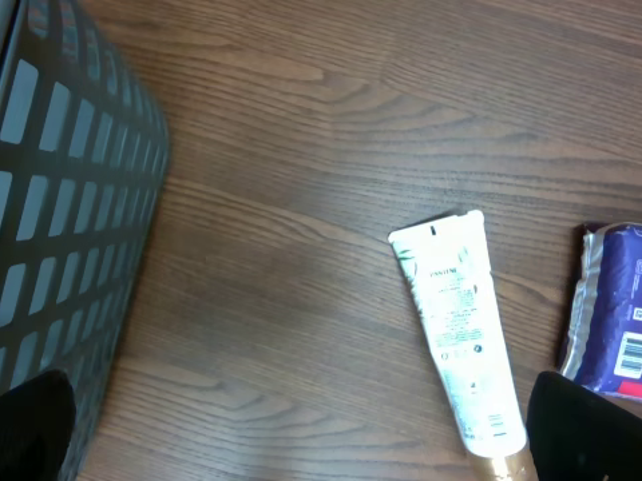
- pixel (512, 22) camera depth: 372 millimeters.
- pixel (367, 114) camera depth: 373 millimeters.
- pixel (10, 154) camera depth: 139 millimeters.
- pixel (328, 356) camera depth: 383 millimeters.
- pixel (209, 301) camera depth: 379 millimeters.
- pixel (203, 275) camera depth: 378 millimeters.
